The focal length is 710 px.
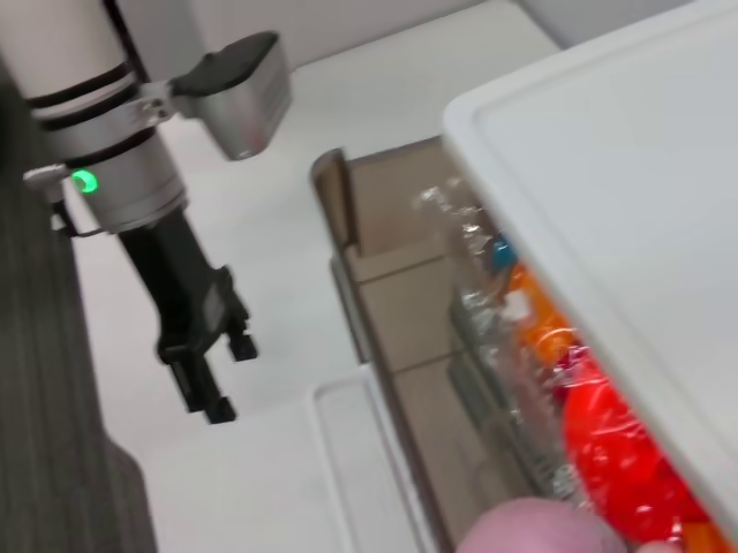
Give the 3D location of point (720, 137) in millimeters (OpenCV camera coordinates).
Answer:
(167, -60, 326)

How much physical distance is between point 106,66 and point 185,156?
392mm

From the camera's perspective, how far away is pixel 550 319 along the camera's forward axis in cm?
34.9

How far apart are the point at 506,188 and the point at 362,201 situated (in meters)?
0.096

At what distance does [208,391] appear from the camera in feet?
1.524

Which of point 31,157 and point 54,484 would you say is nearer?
point 54,484

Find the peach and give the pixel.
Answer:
(539, 530)

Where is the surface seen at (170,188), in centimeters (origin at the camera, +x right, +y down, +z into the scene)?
(-10.5, -4.8, 41.8)

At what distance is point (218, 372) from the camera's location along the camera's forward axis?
604 mm

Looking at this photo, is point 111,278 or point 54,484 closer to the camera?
point 111,278

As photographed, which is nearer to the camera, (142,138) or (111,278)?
(142,138)

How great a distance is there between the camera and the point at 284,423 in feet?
1.863

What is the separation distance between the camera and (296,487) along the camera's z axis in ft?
1.756

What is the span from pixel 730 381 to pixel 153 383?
0.471 m

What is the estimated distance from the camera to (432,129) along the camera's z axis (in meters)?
0.735

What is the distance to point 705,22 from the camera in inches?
14.70

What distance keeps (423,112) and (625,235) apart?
47.7 cm

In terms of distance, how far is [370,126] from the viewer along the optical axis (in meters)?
0.750

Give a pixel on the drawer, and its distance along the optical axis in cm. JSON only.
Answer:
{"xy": [391, 312], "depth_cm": 41.4}
